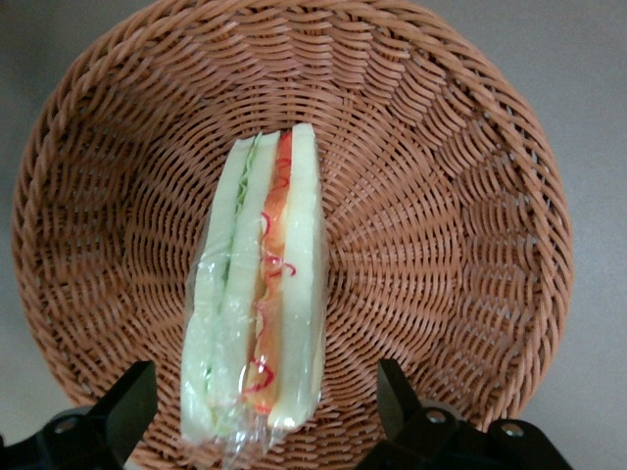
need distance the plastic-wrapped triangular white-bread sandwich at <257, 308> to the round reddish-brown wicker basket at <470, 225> 13.8 cm.
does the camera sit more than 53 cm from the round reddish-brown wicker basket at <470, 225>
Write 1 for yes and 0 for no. 0
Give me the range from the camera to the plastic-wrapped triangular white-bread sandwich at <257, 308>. 14.9 cm.
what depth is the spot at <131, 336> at 25.2 cm.
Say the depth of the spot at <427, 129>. 20.7 cm.
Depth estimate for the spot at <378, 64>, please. 18.9 cm.
